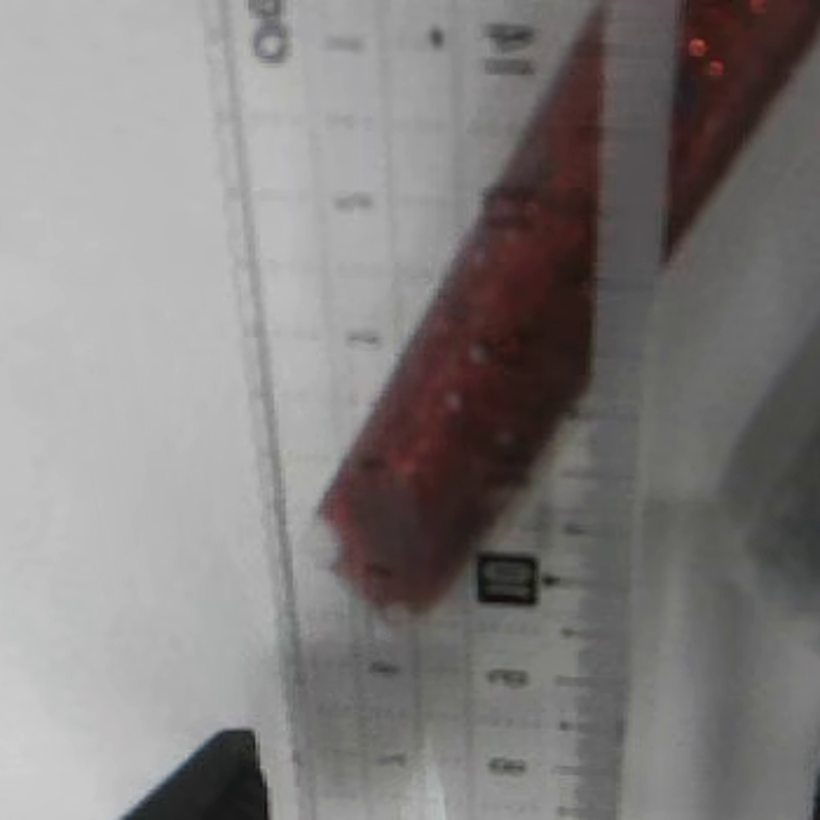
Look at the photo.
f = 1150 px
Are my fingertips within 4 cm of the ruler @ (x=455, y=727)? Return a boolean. true
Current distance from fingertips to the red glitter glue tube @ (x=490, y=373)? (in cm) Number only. 5.1
